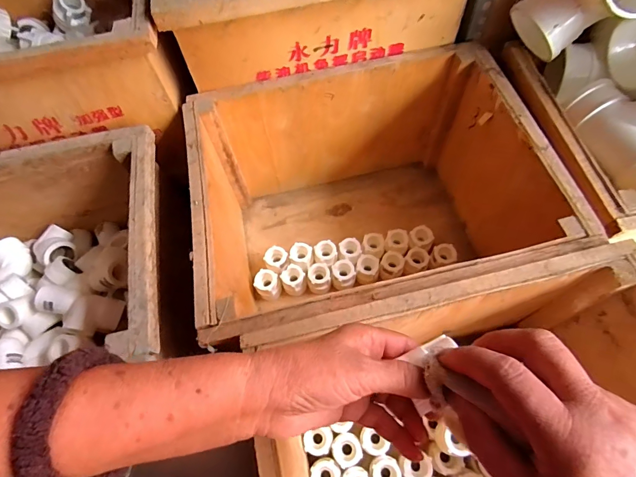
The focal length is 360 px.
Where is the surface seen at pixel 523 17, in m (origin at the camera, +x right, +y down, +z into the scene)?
(0.265, -0.285, 0.465)

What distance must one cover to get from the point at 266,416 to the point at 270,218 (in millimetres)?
514

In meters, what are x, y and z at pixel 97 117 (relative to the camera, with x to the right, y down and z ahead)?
(-0.295, -0.163, 0.494)

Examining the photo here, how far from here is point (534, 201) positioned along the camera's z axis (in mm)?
459

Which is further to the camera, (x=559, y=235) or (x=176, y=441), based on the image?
(x=559, y=235)

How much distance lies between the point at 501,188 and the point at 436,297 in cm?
27.2

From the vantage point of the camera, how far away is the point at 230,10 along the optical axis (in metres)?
0.424

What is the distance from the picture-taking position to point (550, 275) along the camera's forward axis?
0.359 metres

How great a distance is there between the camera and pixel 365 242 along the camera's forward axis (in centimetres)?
62.4

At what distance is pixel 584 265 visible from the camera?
36.4 cm

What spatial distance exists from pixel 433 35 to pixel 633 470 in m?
0.544

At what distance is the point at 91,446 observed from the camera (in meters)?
0.190

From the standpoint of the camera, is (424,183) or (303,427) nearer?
(303,427)

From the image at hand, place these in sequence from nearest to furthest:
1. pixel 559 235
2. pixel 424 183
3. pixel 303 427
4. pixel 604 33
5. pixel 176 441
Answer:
pixel 176 441, pixel 303 427, pixel 559 235, pixel 604 33, pixel 424 183

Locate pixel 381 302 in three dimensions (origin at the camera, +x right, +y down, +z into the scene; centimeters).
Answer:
(6.2, 6.2, 35.1)

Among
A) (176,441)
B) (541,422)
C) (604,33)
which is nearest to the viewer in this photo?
(541,422)

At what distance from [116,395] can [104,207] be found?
0.469 m

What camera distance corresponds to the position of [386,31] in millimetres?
506

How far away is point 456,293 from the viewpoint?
35.4 centimetres

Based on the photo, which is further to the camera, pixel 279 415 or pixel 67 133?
pixel 67 133

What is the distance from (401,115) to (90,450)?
0.597m

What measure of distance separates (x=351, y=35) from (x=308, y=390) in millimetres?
466

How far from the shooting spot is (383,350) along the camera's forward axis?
0.263 metres
